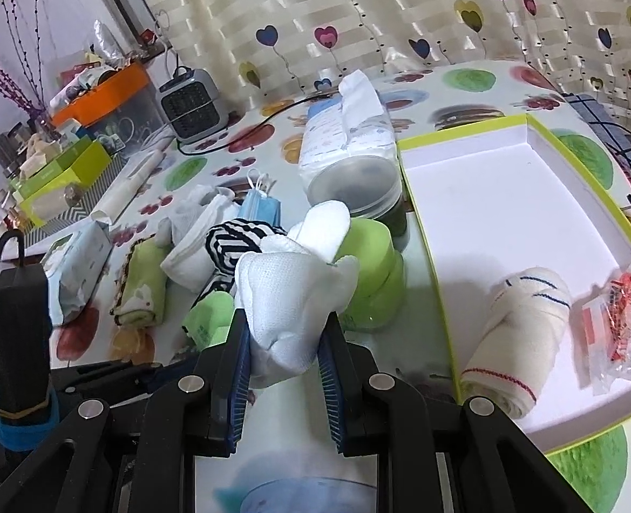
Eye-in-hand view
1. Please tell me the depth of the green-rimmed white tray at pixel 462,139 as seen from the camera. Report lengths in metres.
It's 0.287 metres away.
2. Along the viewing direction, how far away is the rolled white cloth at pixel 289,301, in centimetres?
That's 10.8 centimetres.
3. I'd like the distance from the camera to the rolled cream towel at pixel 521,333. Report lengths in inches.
I'd say 5.2 inches.
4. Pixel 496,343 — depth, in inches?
It's 5.4 inches away.
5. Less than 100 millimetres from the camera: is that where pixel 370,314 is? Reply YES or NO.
NO
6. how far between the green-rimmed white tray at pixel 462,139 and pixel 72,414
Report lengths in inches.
Looks like 13.4 inches.
